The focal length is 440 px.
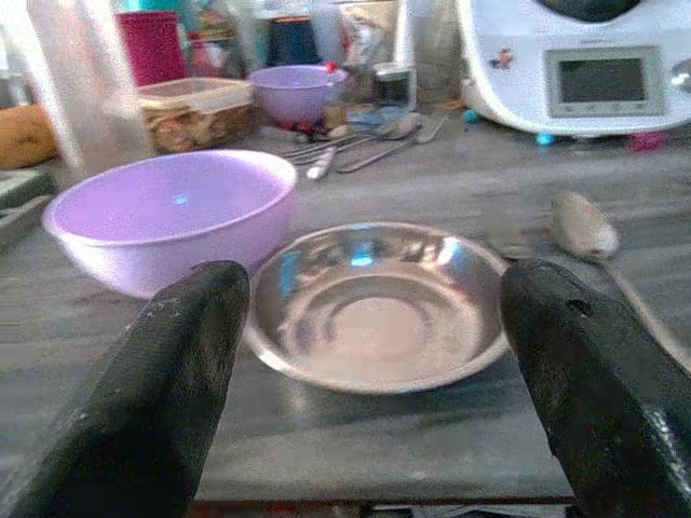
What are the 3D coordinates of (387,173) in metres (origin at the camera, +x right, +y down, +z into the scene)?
(0.039, -0.086, 0.447)

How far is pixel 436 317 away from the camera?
0.24 m

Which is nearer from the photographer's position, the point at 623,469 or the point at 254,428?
the point at 623,469

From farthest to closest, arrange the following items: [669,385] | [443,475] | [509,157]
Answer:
1. [509,157]
2. [443,475]
3. [669,385]

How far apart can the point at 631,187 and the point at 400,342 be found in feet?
0.98

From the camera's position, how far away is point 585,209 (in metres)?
0.31

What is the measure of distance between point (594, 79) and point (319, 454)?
50.2cm

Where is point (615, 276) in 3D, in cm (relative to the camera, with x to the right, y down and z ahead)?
(16.5, 1.2, 27.0)

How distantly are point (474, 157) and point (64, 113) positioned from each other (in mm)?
400

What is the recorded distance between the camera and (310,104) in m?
0.57

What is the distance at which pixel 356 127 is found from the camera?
0.57 m

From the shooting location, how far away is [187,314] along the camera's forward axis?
71mm

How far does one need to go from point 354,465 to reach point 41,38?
0.41m

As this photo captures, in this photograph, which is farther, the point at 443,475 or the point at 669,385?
the point at 443,475

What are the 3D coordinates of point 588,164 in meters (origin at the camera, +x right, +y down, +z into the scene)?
(0.244, -0.095, 0.444)

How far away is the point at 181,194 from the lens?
1.031 ft

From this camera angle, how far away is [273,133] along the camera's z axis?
56.4cm

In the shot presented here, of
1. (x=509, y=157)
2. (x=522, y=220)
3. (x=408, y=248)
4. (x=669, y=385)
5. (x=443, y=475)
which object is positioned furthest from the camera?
(x=509, y=157)

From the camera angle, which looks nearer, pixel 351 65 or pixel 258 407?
pixel 258 407

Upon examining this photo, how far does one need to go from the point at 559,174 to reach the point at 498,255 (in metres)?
0.19

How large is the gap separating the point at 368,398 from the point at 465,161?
0.34 metres

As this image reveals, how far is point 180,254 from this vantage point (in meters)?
0.21

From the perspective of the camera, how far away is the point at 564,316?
0.243ft
